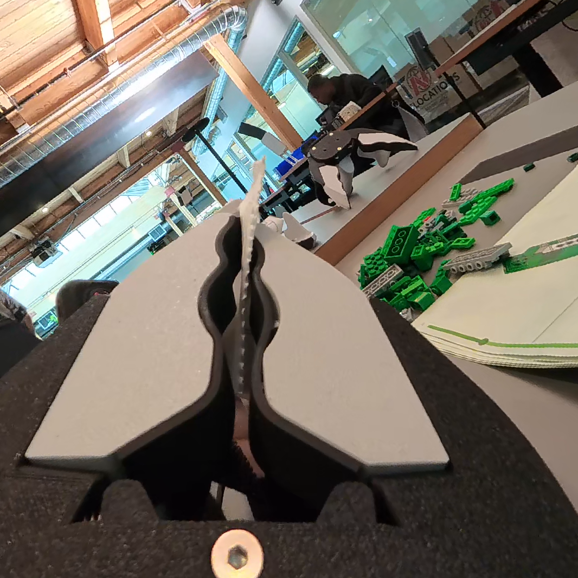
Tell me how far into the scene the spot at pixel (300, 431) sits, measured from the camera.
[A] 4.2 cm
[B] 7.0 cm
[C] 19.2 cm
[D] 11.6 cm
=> B
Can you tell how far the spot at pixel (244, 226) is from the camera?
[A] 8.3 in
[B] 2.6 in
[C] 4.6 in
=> C
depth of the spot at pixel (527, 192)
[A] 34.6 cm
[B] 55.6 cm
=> A
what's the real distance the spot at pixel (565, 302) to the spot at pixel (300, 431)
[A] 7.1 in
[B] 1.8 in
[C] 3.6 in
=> A
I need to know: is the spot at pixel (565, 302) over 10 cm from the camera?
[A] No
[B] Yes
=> B
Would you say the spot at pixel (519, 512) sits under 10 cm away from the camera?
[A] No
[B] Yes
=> B
